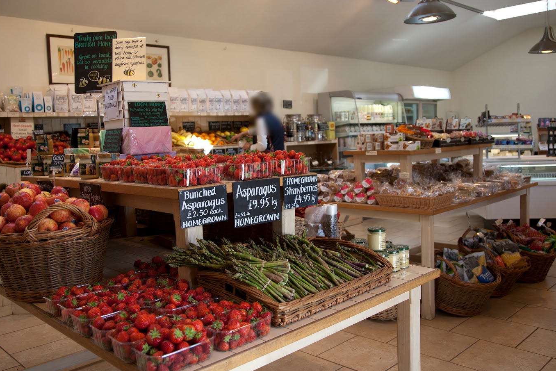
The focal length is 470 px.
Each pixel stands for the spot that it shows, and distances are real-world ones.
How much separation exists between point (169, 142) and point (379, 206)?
70.8 inches

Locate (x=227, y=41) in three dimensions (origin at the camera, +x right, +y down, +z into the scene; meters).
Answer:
(-0.80, -2.31, 7.54)

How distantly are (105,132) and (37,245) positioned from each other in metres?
1.44

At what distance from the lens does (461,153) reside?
189 inches

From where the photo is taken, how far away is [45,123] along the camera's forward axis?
18.8 ft

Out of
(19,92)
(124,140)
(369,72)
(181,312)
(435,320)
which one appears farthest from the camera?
(369,72)

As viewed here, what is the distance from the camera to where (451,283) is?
3.68 meters

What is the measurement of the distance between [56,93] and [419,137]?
398cm

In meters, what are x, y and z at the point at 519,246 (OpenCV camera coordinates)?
(2.29, 0.58, 4.54)

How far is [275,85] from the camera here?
8.42 metres

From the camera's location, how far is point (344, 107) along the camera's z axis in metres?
9.04

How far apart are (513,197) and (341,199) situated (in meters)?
2.50

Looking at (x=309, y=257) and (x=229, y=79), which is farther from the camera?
(x=229, y=79)

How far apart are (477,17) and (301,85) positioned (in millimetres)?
4666

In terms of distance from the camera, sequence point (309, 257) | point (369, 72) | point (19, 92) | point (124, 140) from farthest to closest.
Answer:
point (369, 72) > point (19, 92) > point (124, 140) > point (309, 257)

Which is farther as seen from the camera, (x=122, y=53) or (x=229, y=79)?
(x=229, y=79)

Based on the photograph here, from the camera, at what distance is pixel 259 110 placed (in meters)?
4.98

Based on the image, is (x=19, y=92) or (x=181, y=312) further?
(x=19, y=92)

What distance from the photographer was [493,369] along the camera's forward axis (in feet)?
9.64

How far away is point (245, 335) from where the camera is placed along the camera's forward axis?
4.81 feet

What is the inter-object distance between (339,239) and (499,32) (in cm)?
1190

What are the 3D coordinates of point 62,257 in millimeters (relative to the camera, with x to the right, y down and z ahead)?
(-869, 289, 1902)

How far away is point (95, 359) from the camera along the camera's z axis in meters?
2.83
